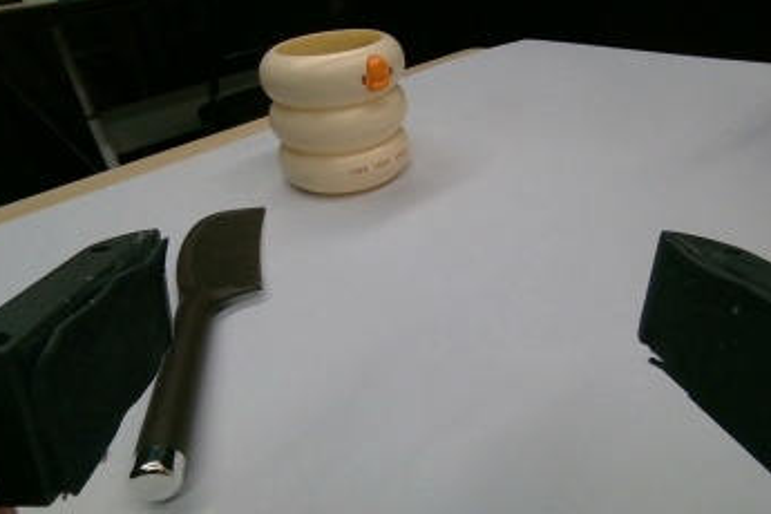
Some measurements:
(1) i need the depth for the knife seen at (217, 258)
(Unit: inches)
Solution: 11.6 inches
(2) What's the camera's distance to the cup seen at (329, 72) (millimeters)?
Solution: 307 millimeters
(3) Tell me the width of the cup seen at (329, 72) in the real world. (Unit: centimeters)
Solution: 9.6 centimeters
